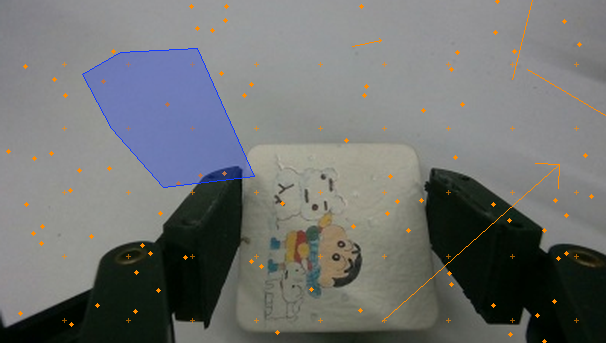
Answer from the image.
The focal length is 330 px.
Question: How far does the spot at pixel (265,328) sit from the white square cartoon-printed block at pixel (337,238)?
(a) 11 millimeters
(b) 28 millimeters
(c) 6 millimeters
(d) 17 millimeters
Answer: (b) 28 millimeters

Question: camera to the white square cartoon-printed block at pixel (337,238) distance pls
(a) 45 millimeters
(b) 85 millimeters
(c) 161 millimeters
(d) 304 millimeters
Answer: (b) 85 millimeters

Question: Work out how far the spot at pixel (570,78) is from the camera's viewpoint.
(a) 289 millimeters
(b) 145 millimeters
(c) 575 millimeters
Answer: (b) 145 millimeters

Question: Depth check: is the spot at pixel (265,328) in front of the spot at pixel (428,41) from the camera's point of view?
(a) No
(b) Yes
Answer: (b) Yes

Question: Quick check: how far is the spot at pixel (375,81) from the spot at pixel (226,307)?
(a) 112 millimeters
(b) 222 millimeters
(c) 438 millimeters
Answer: (a) 112 millimeters

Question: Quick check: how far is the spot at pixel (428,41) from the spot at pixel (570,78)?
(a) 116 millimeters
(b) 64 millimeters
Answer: (b) 64 millimeters

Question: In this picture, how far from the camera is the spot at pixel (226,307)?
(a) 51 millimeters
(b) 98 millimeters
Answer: (b) 98 millimeters

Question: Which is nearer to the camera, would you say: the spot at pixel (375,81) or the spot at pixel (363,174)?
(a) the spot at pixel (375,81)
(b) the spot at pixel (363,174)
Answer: (b) the spot at pixel (363,174)

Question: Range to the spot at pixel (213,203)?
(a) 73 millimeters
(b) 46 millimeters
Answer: (a) 73 millimeters

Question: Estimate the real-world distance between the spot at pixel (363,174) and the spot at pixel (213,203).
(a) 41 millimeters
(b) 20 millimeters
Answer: (a) 41 millimeters

